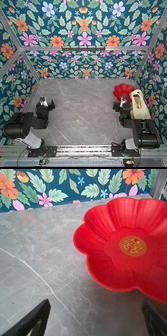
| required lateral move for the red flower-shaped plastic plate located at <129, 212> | Right. |
